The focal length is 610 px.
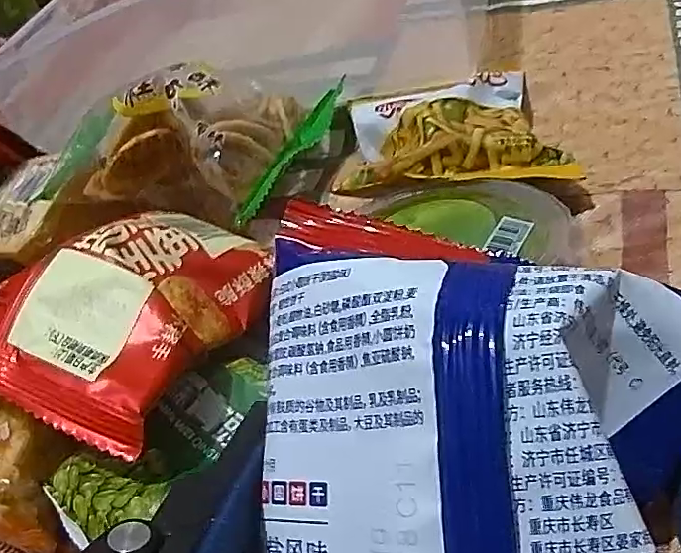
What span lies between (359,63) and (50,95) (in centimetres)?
16.0

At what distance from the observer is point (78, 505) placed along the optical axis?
0.133 m

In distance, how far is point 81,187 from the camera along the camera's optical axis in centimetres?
21.3

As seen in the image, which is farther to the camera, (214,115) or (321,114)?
(321,114)

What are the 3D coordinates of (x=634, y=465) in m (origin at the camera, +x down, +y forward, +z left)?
(0.031, 0.087, -0.046)

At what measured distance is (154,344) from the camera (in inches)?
5.38

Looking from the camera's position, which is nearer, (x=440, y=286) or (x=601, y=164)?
(x=440, y=286)

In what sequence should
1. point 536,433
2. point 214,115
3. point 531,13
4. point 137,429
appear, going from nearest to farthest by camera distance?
1. point 536,433
2. point 137,429
3. point 214,115
4. point 531,13

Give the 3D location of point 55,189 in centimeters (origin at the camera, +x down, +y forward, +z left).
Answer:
(-3.1, 21.2, 10.9)

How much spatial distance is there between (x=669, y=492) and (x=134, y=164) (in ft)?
0.627

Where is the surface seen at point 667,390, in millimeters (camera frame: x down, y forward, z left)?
(19, 87, -52)

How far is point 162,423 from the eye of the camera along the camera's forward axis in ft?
0.459

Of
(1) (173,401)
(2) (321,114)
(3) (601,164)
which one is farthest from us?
(2) (321,114)

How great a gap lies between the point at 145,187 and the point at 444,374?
160 millimetres

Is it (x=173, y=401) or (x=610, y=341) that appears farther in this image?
(x=173, y=401)

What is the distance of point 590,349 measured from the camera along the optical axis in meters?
0.087

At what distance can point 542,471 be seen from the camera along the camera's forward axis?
7.9 centimetres

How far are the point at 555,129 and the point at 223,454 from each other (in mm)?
148

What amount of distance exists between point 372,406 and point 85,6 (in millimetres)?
354

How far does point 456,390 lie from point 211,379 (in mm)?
81

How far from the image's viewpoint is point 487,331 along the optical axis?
0.088 m

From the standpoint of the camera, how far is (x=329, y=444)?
0.091m

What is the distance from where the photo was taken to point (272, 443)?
96 mm
